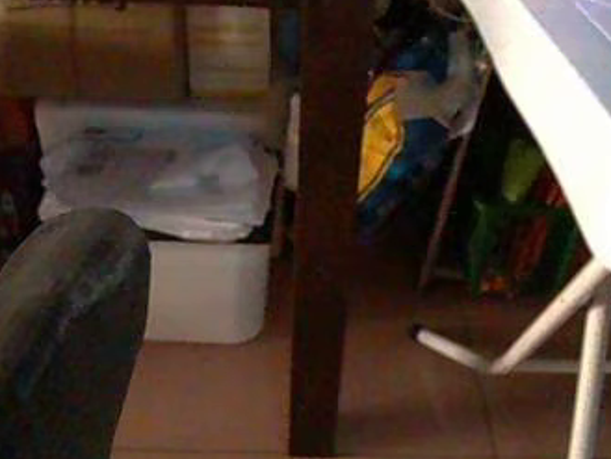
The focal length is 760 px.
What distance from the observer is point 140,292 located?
0.319ft

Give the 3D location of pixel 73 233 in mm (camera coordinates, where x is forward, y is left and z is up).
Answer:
(89, 27, 0)

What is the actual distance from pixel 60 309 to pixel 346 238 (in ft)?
2.398

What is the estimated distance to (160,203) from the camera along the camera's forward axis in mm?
1033

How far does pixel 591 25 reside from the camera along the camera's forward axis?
0.352 meters

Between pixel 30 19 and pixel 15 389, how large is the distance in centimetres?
116.8

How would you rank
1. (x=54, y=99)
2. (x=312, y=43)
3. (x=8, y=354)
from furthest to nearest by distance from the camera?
(x=54, y=99)
(x=312, y=43)
(x=8, y=354)

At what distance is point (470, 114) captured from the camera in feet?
3.121

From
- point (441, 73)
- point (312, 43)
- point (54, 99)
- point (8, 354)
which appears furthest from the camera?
point (54, 99)

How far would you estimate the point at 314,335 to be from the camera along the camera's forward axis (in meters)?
0.884

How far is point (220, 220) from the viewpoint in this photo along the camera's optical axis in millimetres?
1019

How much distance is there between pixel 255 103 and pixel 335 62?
1.801 ft

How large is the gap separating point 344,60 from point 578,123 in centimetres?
39.5

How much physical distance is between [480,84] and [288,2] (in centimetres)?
41.4

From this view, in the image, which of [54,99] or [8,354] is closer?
[8,354]

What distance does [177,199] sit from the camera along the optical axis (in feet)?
3.416

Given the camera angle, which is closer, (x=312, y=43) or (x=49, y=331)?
(x=49, y=331)

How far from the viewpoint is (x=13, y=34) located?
1140 millimetres

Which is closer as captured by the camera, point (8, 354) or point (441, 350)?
point (8, 354)

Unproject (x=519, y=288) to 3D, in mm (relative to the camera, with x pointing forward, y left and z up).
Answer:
(1185, -336, -92)

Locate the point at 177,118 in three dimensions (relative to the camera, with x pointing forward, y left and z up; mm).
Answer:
(1172, 195, 172)

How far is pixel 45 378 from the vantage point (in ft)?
0.227

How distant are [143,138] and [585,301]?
0.686 m
